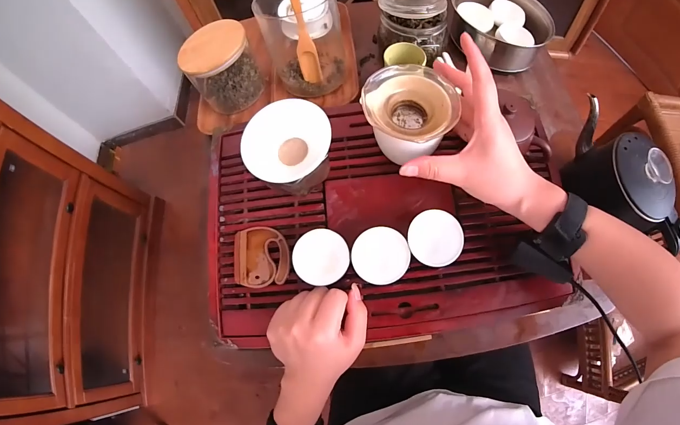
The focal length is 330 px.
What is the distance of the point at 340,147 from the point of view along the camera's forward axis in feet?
1.27

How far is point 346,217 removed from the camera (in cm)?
36.2

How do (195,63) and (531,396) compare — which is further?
(531,396)

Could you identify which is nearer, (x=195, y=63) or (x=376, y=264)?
(x=376, y=264)

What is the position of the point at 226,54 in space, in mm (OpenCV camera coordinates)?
(-143, -198, 365)

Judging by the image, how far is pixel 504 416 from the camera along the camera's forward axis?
314mm

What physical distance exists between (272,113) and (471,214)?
0.762 ft

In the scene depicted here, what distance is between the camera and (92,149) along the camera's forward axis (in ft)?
3.85

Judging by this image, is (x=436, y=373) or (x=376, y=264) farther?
(x=436, y=373)

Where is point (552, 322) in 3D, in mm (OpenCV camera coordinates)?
(268, 137, 342)

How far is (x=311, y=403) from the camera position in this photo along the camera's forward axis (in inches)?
11.74

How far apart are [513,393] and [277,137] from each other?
50.6cm

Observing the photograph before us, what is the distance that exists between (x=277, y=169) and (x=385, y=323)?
0.19 meters

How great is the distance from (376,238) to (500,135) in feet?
0.47

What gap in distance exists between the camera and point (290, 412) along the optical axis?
305mm

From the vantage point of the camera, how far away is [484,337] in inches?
13.81

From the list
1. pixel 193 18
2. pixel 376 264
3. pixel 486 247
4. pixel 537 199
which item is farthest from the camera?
pixel 193 18

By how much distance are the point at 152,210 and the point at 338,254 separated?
1.06 meters

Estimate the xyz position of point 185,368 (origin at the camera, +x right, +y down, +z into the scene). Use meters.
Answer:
(-0.586, 0.572, 1.046)

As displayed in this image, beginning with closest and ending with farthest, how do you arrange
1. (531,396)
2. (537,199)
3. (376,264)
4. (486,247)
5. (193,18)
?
(537,199) → (376,264) → (486,247) → (531,396) → (193,18)

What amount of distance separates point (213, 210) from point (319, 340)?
205 millimetres

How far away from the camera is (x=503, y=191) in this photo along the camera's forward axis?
25.4 centimetres

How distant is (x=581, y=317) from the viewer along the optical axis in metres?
0.34
